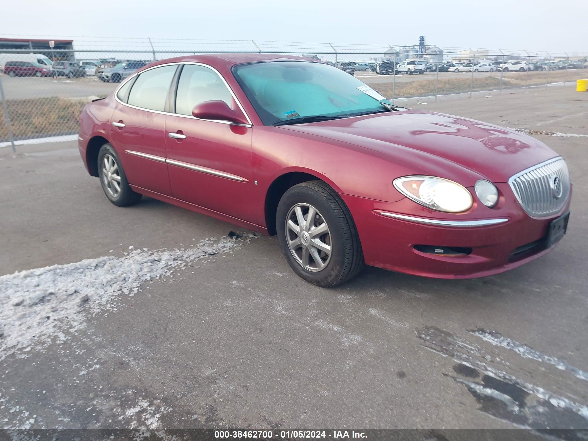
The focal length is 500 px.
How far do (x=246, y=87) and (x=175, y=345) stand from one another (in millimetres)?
2102

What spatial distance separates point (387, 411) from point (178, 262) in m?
2.26

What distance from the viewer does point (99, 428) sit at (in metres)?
2.19

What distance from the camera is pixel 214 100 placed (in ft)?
12.8

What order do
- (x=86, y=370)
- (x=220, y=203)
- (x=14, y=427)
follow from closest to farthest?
(x=14, y=427) → (x=86, y=370) → (x=220, y=203)

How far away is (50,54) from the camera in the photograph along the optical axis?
10992 millimetres

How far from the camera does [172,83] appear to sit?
14.9 feet

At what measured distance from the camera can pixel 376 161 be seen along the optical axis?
3.02 m

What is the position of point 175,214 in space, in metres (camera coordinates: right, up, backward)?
(-1.25, 0.06, -5.29)

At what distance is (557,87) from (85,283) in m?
31.4

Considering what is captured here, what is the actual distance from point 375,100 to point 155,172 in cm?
216

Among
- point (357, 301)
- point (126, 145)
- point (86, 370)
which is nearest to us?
point (86, 370)

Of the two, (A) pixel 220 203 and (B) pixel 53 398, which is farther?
(A) pixel 220 203

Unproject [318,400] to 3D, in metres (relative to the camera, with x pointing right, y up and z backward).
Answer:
(0.12, -0.84, -2.33)

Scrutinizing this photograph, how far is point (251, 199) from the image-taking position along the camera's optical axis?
3.78 m

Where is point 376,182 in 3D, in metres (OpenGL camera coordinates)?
(0.49, 0.23, -2.99)

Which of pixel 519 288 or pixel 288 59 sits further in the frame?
pixel 288 59

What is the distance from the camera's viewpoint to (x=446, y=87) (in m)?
25.5

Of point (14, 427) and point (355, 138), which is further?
point (355, 138)

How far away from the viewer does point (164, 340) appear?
288cm

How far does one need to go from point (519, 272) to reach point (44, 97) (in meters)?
12.7

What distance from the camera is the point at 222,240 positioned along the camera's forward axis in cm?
446

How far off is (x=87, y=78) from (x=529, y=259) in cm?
1224
